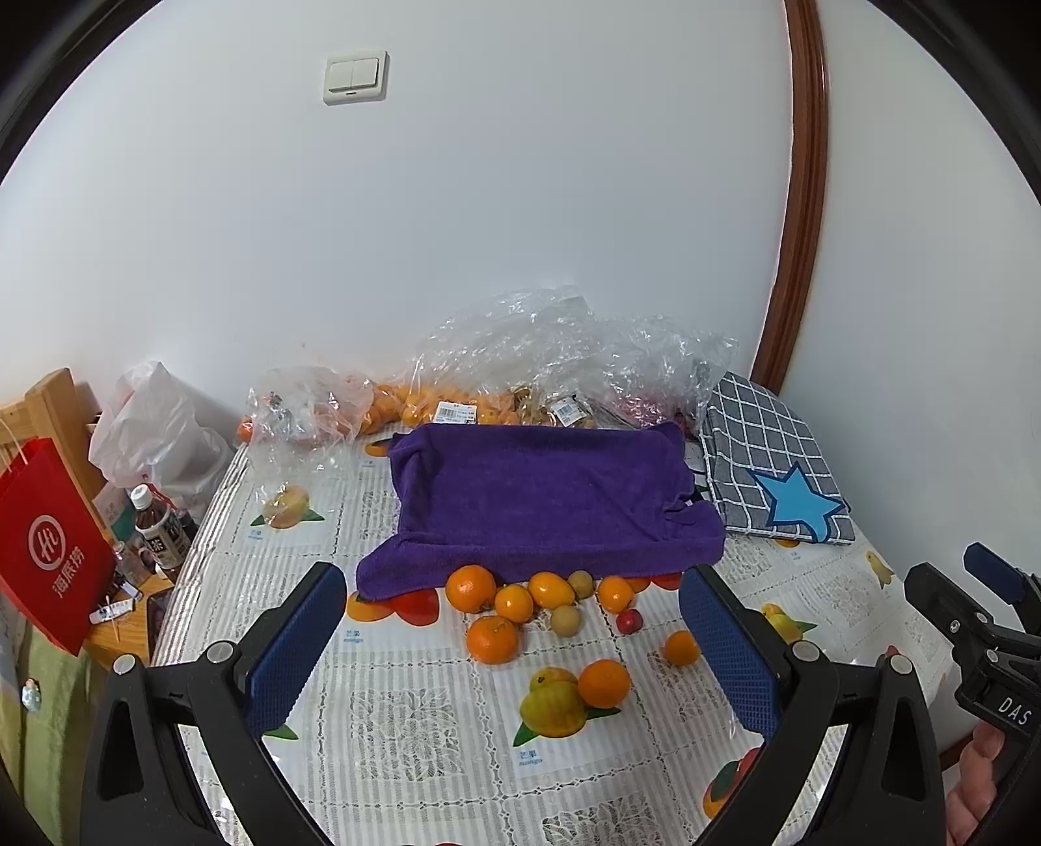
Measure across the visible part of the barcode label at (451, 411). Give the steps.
Physical size: about 5.8 cm
Edge pixels: (435, 411), (476, 413)
Size in the image = sqrt((476 - 435)^2 + (413 - 411)^2) = 41 px
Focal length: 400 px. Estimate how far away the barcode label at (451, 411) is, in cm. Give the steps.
Depth = focal length * physical size / size in the image = 400 * 5.8 / 41 = 56.6 cm
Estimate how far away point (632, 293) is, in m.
0.624
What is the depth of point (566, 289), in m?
0.603
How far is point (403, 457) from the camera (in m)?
0.441
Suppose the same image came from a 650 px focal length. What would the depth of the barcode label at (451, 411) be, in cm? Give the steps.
Depth = focal length * physical size / size in the image = 650 * 5.8 / 41 = 92.0 cm
